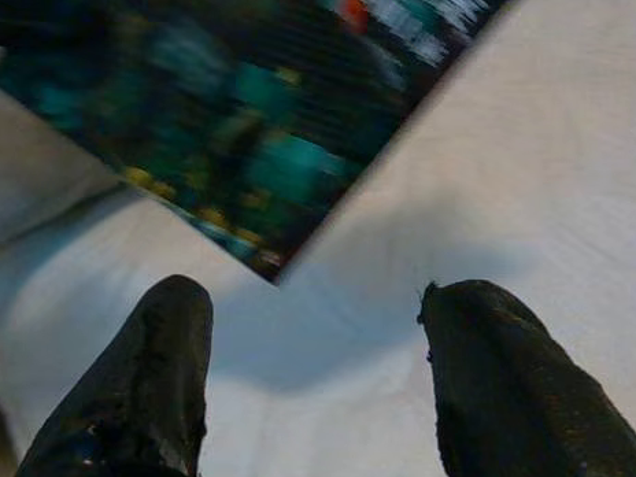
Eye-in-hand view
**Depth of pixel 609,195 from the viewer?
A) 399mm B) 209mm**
A)

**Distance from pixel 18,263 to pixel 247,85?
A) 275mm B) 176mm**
A)

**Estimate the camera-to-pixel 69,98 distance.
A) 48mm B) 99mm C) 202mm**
C)

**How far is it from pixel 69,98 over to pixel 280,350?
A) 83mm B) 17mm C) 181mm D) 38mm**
C)

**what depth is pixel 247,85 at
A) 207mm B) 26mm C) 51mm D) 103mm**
A)

